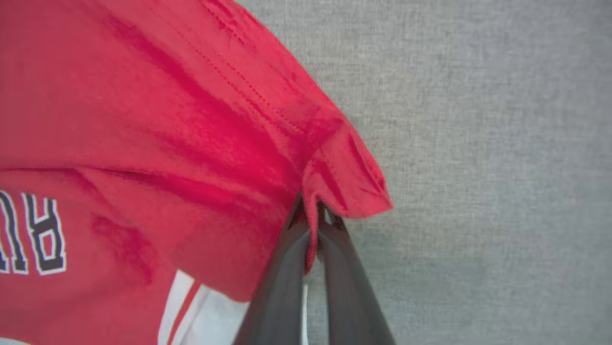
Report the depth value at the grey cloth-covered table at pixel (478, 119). Maybe 10.6 cm.
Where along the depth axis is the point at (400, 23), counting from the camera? Maybe 10.1 cm.
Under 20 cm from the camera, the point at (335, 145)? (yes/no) Yes.
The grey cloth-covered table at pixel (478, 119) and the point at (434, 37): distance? I get 4.2 cm.
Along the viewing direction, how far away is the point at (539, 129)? It's about 10.6 cm away.
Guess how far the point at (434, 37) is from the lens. That's 10.1 cm.
